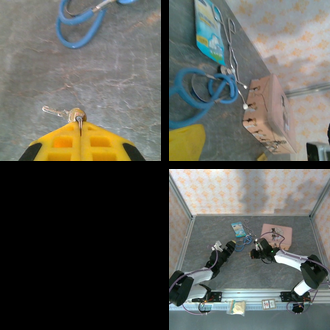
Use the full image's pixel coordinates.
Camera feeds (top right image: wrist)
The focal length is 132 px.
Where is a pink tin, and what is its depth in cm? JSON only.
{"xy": [275, 114], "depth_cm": 33.6}
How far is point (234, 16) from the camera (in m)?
0.470
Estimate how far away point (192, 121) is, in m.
0.198
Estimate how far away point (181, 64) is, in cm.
21.3
